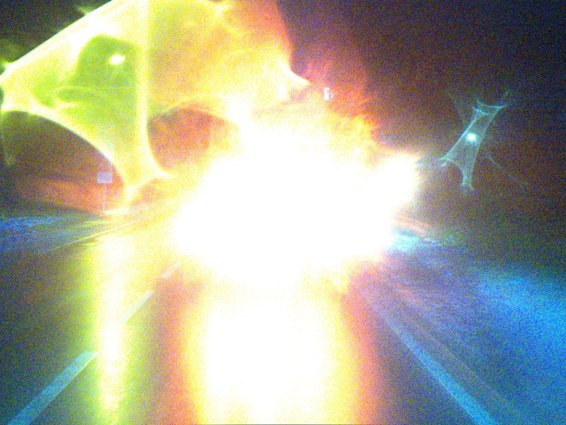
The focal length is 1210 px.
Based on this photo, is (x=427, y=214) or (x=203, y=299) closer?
(x=203, y=299)

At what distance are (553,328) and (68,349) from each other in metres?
4.94

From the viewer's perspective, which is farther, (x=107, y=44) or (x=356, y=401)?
(x=107, y=44)

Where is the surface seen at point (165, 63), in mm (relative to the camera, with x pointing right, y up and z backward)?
(-4818, 6057, -49497)

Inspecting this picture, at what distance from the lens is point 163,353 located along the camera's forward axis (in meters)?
11.0

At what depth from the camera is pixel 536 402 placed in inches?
329

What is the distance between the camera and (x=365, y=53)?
237 feet

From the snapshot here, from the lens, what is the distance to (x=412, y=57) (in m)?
69.1

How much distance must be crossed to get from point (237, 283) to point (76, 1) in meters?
28.0

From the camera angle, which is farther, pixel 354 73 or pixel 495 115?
pixel 354 73

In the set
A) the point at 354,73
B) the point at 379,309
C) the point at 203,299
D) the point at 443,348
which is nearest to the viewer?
the point at 443,348

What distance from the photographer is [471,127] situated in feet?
151

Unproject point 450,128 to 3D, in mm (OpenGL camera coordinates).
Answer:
(6393, 3193, -46207)

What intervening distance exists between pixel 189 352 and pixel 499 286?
22.6ft

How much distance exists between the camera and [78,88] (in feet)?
146

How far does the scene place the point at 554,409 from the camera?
26.4ft

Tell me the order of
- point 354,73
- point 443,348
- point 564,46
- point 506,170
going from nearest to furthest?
point 443,348 → point 564,46 → point 506,170 → point 354,73

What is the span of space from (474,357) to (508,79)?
98.8ft

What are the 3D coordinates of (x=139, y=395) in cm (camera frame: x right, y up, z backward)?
(-107, -135, -903)

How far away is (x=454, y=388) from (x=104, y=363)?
3102 mm

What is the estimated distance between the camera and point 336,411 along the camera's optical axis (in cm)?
839

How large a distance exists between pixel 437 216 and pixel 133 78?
581 inches

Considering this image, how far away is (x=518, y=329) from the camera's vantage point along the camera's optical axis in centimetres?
1242
